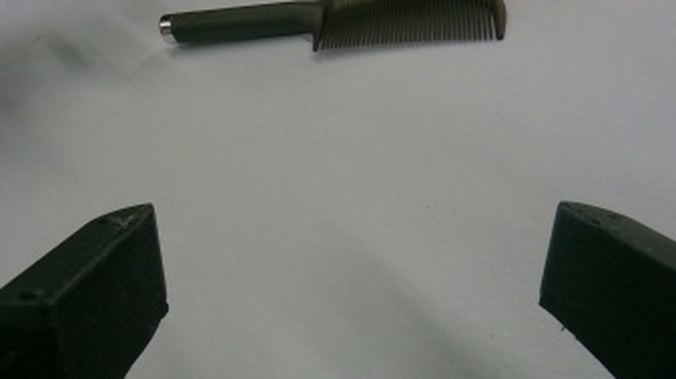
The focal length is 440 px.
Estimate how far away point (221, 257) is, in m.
0.192
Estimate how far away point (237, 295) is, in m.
0.179
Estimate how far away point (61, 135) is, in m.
0.281
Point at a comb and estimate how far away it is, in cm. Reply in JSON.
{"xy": [340, 21], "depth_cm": 25.9}
